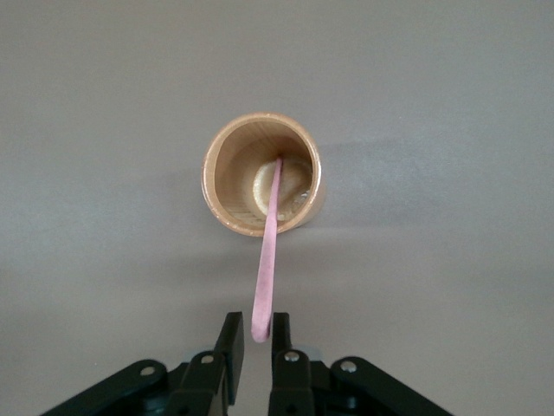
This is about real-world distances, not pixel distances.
distance the point at 87,224 to the point at 455,87: 0.416 meters
range to the point at 87,224: 0.381 meters
more remote of the point at 59,262 and the point at 432,149: The point at 59,262
farther from viewpoint the point at 22,147 vs the point at 455,87: The point at 22,147
distance camera to the point at 420,111: 0.324 meters
the point at 345,34 depth from viewpoint: 0.335 meters
Euclidean distance the point at 22,147 to the point at 345,34: 0.392 meters
3D dist the point at 59,262 to the point at 432,149: 0.426 meters
